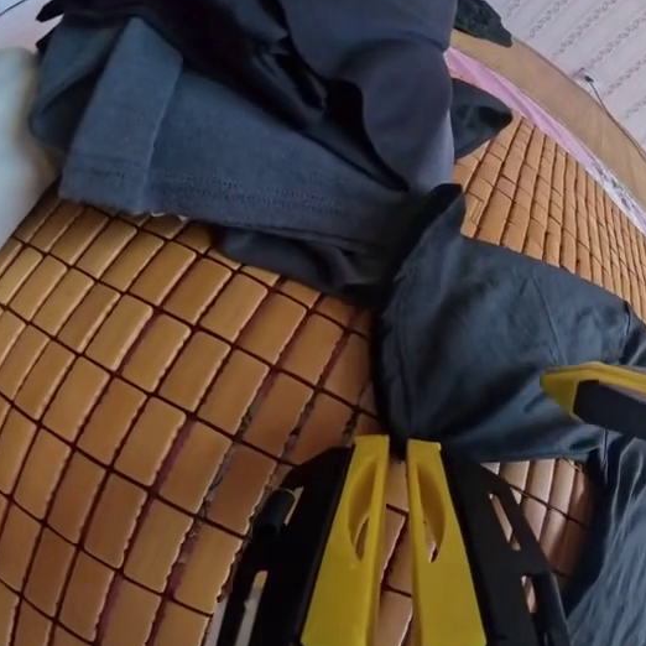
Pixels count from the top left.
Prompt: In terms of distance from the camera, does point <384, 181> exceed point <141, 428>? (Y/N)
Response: Y

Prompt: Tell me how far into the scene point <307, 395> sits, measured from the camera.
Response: Close to 6.8 in.

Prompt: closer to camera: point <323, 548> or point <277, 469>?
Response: point <323, 548>

